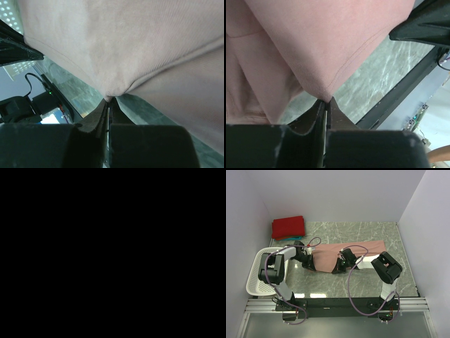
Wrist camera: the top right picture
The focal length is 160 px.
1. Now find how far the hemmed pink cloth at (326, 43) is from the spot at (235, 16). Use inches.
2.7 inches or so.
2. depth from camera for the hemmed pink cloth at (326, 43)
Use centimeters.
Approximately 13.3 centimeters.
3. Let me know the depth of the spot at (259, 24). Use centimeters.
9.8 centimeters.
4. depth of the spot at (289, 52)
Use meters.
It's 0.115 meters away.
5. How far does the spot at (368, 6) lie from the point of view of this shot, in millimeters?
Looks like 150 millimeters.
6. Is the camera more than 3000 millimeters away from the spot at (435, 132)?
no
